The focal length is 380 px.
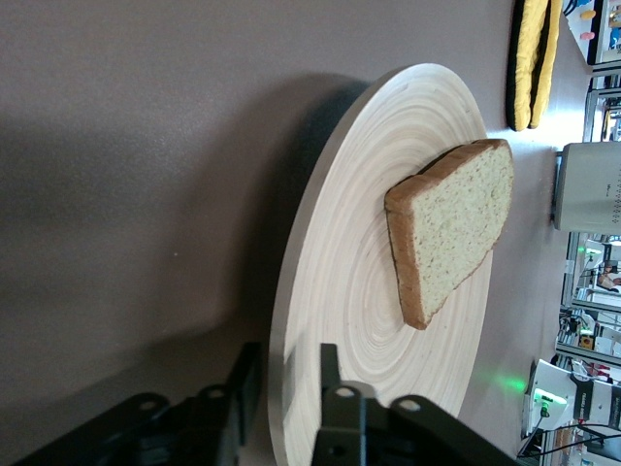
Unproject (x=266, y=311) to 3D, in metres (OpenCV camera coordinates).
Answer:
(-0.025, 0.039, 0.199)

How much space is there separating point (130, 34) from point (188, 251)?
0.083m

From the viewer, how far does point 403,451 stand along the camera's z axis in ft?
0.343

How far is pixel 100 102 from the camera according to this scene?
125 mm

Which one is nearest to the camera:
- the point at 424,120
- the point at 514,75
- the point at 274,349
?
the point at 274,349

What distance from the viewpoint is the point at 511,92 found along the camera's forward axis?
52.4cm

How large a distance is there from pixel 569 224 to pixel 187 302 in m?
1.197

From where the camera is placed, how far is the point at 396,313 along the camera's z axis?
0.291 metres

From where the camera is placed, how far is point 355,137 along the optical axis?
17.0 centimetres

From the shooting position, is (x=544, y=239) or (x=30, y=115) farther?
(x=544, y=239)

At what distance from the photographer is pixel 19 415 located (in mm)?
117

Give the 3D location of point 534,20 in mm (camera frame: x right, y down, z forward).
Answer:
(319, -312, 539)

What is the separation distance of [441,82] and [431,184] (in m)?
0.065

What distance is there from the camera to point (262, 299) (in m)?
0.195

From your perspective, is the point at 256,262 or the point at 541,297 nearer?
the point at 256,262

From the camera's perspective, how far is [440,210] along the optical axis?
0.873 feet

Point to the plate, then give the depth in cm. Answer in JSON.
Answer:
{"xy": [330, 291], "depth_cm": 20.3}

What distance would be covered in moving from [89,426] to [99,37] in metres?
0.119
